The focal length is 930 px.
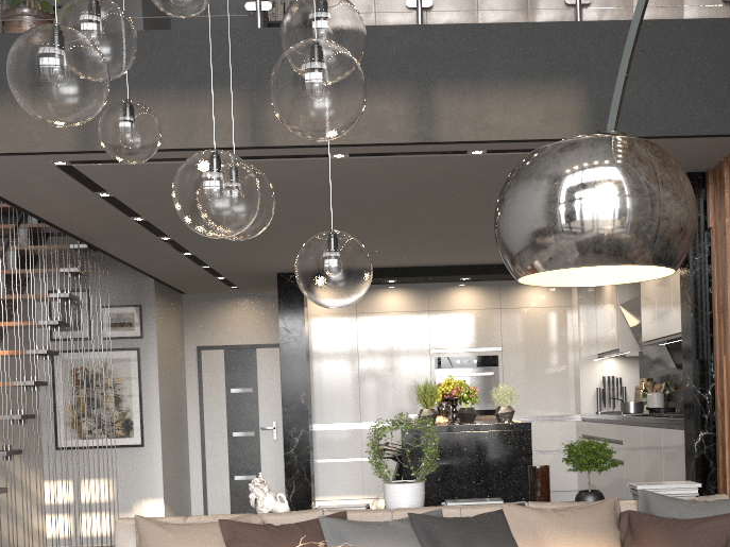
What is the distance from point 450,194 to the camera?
6143 millimetres

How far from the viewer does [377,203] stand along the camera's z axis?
635 centimetres

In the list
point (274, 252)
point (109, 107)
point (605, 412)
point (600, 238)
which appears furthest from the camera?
point (605, 412)

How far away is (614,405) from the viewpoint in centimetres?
901

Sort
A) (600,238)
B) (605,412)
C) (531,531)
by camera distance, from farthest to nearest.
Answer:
(605,412)
(531,531)
(600,238)

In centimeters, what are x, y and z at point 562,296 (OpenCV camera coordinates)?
(203, 23, 954)

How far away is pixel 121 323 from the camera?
9.52 metres

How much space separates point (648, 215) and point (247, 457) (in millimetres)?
9523

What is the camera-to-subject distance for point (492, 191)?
6075 mm

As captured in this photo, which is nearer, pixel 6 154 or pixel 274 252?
pixel 6 154

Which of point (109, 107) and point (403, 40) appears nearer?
point (109, 107)

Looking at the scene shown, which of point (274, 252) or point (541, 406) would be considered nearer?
point (274, 252)

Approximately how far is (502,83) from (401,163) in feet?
2.37

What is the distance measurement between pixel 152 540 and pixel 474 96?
2721 mm

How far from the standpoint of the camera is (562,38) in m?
4.99

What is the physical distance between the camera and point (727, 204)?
5.30 metres

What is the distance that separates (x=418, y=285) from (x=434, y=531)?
226 inches

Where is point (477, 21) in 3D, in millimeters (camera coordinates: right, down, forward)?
(602, -1307, 5151)

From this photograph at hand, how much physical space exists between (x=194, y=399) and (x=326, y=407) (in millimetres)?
1904

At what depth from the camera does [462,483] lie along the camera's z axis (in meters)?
6.23

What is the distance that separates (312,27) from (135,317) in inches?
288

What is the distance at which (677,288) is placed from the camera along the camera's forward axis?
6.50m

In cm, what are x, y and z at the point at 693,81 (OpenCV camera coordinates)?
(171, -99, 494)
